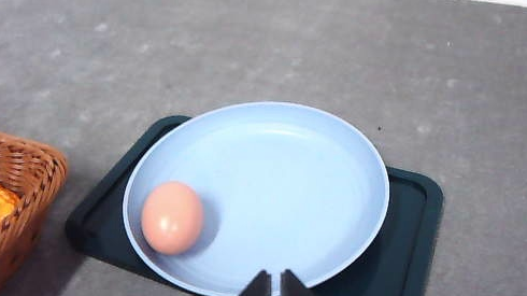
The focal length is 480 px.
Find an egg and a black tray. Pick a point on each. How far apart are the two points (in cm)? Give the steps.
Egg: pixel (172, 217), depth: about 33.3 cm
Black tray: pixel (410, 265), depth: about 34.2 cm
Difference in the image plane: about 16.8 cm
Depth difference = 34.2 - 33.3 = 0.9 cm
Total distance = sqrt(difference in the image plane^2 + depth difference^2) = sqrt(16.8^2 + 0.9^2) = 16.8 cm
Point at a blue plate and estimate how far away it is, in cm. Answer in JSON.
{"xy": [276, 170], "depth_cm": 40.5}
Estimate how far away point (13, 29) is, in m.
0.619
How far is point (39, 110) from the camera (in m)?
0.495
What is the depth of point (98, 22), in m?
0.626
